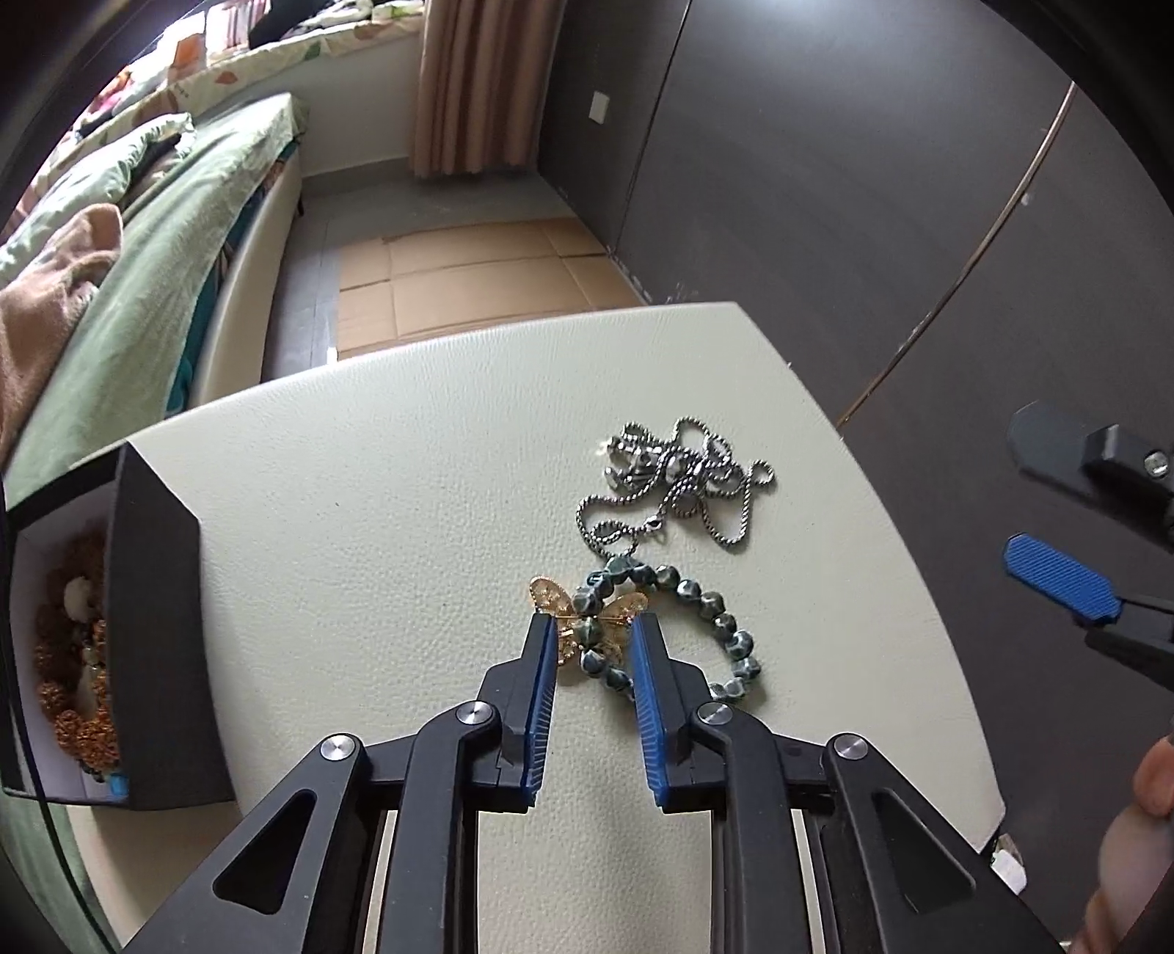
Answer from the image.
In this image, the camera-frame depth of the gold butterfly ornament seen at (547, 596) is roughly 150 millimeters.
